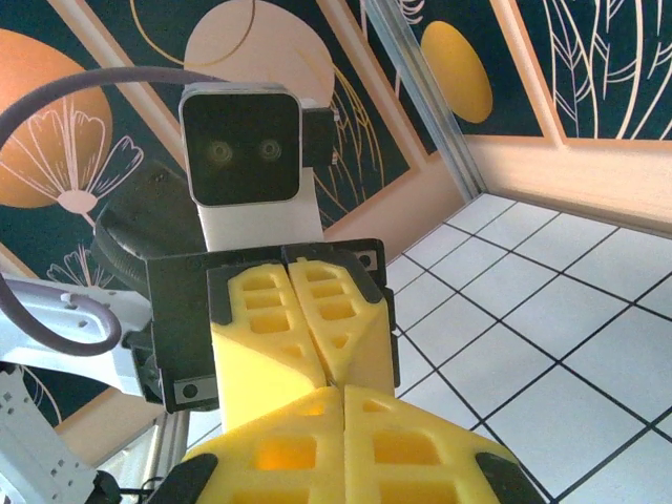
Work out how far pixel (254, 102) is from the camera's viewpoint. About 14.6 centimetres from the camera.
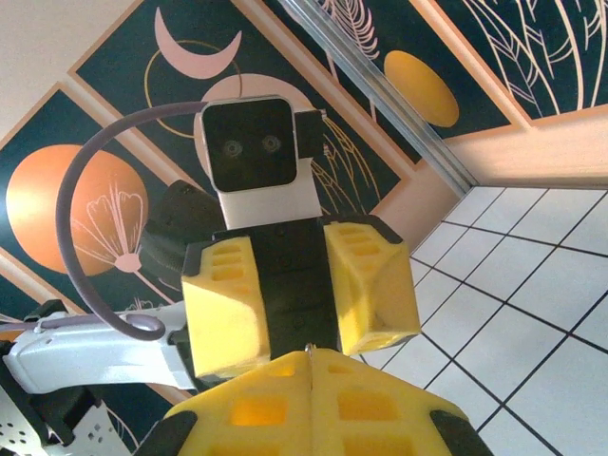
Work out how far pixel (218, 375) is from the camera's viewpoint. About 12.0 centimetres from the camera.
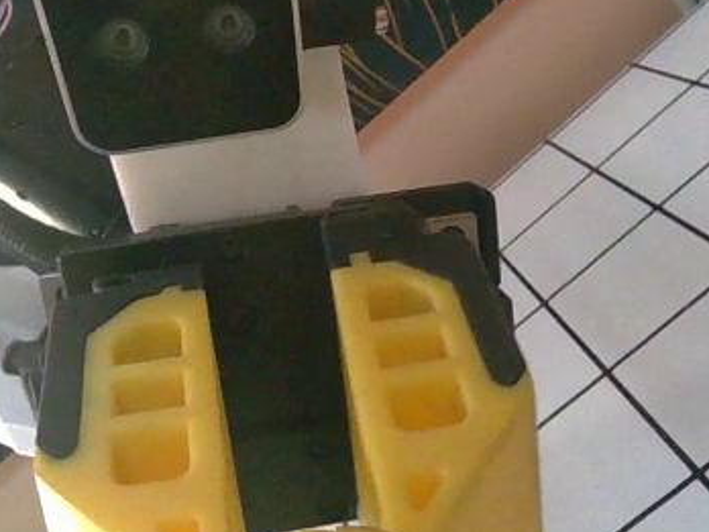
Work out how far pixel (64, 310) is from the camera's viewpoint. About 13.6 centimetres from the camera.
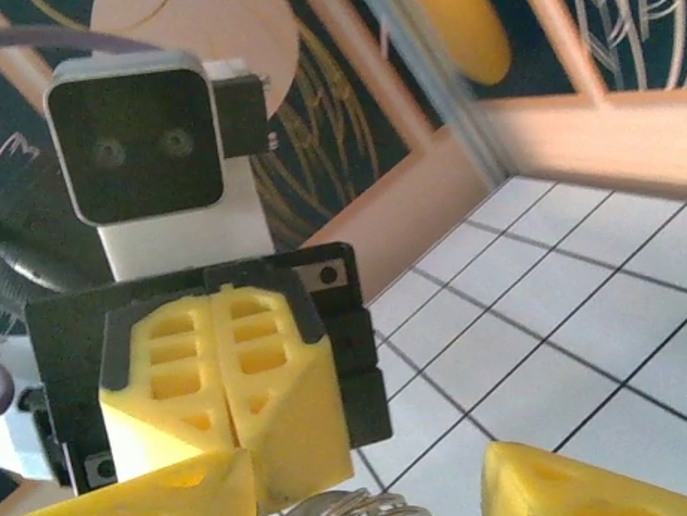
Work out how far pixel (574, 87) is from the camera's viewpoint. About 63.0 centimetres from the camera.
